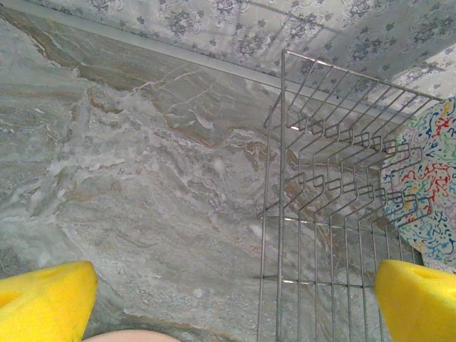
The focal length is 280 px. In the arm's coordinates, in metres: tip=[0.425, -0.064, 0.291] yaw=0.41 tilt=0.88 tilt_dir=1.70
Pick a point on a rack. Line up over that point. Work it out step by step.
Rack: at (330, 233)
Going straight down, the gripper lands at: (162, 282)
Gap right in the picture ≈ 0.243 m
Gap up in the picture ≈ 0.073 m
Picture right, in the arm's axes = (cos(yaw), sin(yaw)) = (cos(0.41), sin(0.41)) = (0.917, 0.399)
Picture up, in the arm's axes = (-sin(yaw), cos(yaw)) = (-0.399, 0.917)
Move = gap right × picture right + gap up × picture up = 0.243 × (0.917, 0.399) + 0.073 × (-0.399, 0.917) = (0.194, 0.164) m
Goal = tip + move = (0.425, -0.064) + (0.194, 0.164) = (0.619, 0.100) m
Length of the move = √(0.194² + 0.164²) = 0.254 m
Lined up to begin with (within 0.02 m)? 0.254 ≥ 0.02, so no
